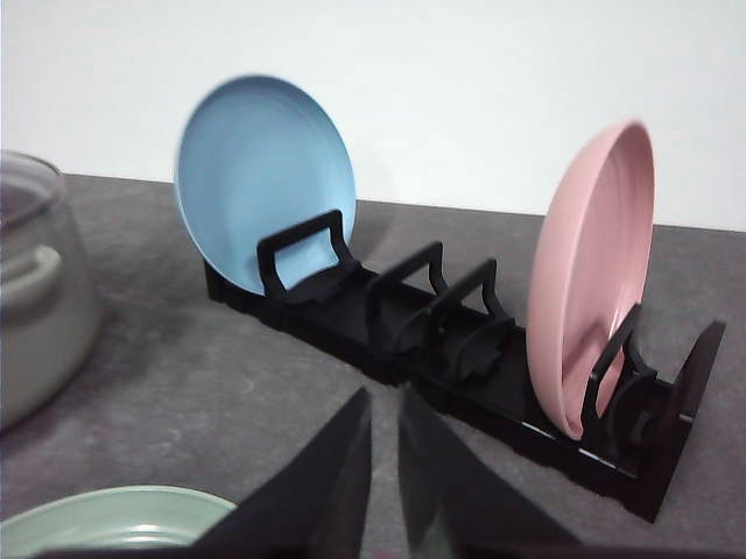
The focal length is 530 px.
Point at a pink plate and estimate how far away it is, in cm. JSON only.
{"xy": [589, 273], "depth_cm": 37.7}
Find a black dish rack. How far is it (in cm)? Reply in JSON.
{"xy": [400, 332], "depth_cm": 41.4}
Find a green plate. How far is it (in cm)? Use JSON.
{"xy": [138, 515], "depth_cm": 27.6}
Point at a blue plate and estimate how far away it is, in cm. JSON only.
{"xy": [262, 165], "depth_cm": 48.8}
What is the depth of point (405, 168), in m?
0.72
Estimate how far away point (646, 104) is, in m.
0.64
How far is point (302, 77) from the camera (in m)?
0.69
